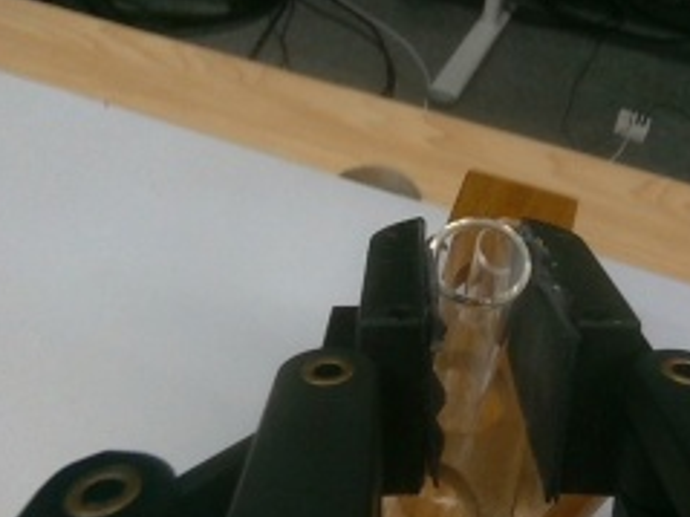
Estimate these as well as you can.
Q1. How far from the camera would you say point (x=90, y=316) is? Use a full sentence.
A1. The distance between the lens and point (x=90, y=316) is 26.1 cm.

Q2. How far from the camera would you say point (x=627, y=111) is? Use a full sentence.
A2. The distance between the lens and point (x=627, y=111) is 138.7 cm.

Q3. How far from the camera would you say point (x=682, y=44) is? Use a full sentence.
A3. The distance between the lens and point (x=682, y=44) is 157.9 cm.

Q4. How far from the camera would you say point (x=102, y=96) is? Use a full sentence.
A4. The distance between the lens and point (x=102, y=96) is 39.1 cm.

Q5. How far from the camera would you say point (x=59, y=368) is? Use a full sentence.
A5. The distance between the lens and point (x=59, y=368) is 24.6 cm.

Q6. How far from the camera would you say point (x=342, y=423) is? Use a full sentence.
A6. The distance between the lens and point (x=342, y=423) is 6.4 cm.

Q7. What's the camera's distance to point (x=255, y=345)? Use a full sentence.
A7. The z-distance from the camera to point (x=255, y=345) is 25.1 cm.

